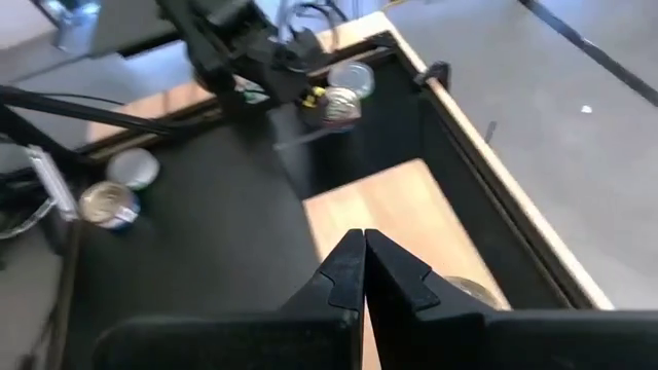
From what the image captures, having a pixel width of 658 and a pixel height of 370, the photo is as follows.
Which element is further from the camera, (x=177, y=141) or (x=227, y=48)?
(x=177, y=141)

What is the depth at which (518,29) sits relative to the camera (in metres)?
1.94

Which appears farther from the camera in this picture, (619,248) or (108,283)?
(619,248)

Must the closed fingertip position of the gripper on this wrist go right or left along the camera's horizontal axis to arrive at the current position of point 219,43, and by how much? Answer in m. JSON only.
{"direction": "left", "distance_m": 0.167}

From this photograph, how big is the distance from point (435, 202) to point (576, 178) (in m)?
1.26

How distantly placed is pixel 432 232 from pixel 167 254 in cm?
44.0

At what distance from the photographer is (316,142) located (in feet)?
2.11

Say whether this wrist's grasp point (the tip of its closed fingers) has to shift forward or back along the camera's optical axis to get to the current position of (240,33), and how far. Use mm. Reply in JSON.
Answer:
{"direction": "forward", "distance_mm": 341}

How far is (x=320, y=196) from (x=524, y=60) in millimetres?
1796

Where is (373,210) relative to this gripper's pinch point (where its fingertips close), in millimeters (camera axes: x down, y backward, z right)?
(18, -391, 46)

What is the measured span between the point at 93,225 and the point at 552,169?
5.348 ft

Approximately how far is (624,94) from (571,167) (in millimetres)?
529

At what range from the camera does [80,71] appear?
8.180ft

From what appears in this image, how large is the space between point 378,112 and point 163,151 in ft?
1.50

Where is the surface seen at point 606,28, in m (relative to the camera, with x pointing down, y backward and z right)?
(-0.863, -1.814, 1.478)

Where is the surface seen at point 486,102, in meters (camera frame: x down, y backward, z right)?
(-0.427, -1.704, 0.772)

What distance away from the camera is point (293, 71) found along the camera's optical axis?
447mm

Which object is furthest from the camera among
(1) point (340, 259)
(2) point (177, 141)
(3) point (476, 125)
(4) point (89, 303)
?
(3) point (476, 125)

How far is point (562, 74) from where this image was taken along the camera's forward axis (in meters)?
1.71

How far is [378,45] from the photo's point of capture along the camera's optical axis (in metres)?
0.73

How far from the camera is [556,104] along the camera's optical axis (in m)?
1.62

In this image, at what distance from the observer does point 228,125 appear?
712mm

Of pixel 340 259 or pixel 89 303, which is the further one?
pixel 89 303

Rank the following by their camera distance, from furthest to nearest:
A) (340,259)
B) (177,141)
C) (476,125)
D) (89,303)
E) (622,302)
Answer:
(476,125)
(622,302)
(177,141)
(89,303)
(340,259)

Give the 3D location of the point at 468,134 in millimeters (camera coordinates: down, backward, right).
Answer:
(-89, -572, 227)

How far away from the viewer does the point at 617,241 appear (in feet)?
4.07

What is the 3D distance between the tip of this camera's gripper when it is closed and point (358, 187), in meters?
0.42
